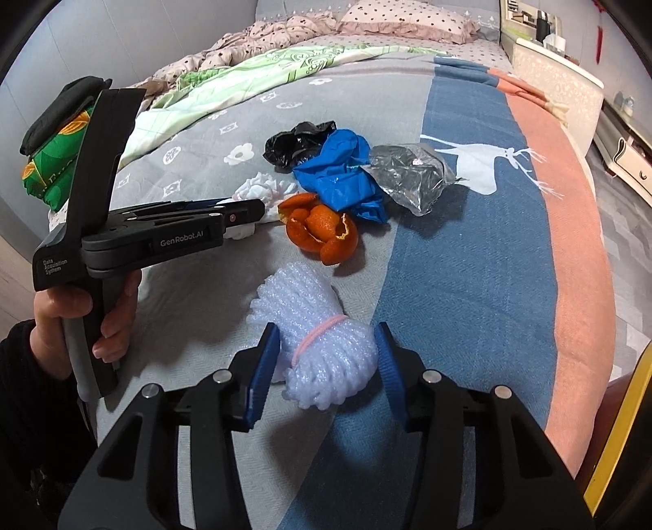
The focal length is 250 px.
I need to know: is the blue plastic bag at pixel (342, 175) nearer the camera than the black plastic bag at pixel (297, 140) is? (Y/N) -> Y.
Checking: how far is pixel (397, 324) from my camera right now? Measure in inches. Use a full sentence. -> From the lens, pixel (397, 324) is about 5.6 inches away.
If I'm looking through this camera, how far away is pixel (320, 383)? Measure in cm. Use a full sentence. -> Pixel (320, 383) has a depth from the camera of 10.3 centimeters.
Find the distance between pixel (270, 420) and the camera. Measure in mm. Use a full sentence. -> Pixel (270, 420) sits 127 millimeters from the camera.
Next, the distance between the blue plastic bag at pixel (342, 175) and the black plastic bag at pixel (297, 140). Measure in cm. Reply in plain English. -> Straight-line distance, the blue plastic bag at pixel (342, 175) to the black plastic bag at pixel (297, 140): 10.7 centimeters.
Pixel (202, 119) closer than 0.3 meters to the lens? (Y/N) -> N.
